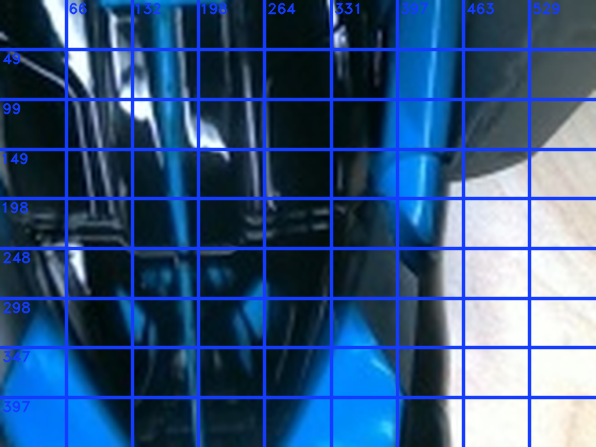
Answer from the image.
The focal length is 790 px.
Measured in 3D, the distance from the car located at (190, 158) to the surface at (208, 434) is 0.03 meters.
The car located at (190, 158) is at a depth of 0.08 meters.
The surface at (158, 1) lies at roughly 0.08 meters from the camera.
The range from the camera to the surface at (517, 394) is 0.16 meters.
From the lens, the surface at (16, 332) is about 0.09 meters away.
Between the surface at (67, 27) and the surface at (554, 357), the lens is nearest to the surface at (67, 27).
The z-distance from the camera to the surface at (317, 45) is 0.08 meters.
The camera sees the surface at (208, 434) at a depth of 0.09 meters.
